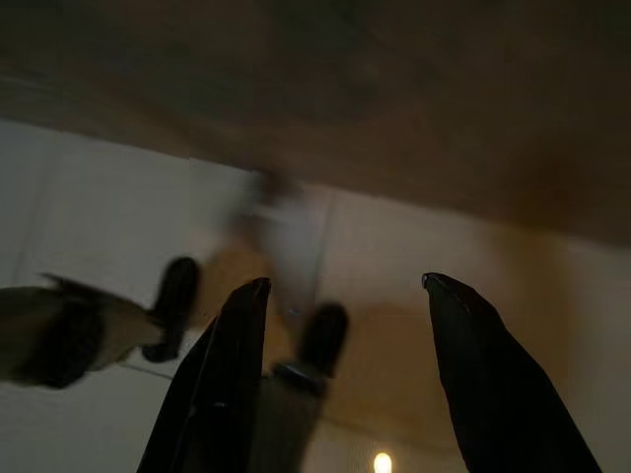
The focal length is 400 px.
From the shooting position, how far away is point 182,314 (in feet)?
2.119

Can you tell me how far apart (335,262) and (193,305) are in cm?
24.9

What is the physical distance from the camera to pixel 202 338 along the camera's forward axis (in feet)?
0.277

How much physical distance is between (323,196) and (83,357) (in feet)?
1.347

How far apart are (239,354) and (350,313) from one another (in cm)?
58.3

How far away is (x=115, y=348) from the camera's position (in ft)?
1.499

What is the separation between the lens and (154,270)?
2.287 feet

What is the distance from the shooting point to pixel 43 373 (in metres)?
0.368

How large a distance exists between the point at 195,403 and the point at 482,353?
0.057m

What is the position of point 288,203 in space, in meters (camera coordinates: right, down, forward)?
(-0.045, -0.037, 0.686)

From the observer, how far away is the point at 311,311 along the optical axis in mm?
650

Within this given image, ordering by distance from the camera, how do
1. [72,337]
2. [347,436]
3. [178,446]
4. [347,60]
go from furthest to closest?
[347,436]
[72,337]
[347,60]
[178,446]

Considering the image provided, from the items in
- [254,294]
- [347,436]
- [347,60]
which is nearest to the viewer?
[254,294]

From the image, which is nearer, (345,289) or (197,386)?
(197,386)

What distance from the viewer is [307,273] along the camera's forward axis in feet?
2.192

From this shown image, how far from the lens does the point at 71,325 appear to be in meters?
0.393

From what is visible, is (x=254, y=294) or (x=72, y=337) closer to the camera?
(x=254, y=294)

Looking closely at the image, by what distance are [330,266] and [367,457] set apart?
301 mm

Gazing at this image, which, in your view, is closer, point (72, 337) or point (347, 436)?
point (72, 337)

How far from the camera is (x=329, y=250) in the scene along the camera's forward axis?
0.672 metres

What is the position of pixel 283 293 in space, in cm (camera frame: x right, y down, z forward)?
(-5.2, 11.2, 66.1)

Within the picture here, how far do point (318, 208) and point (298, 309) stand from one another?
172mm

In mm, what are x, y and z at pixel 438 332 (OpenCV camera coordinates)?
(30, 26, 97)
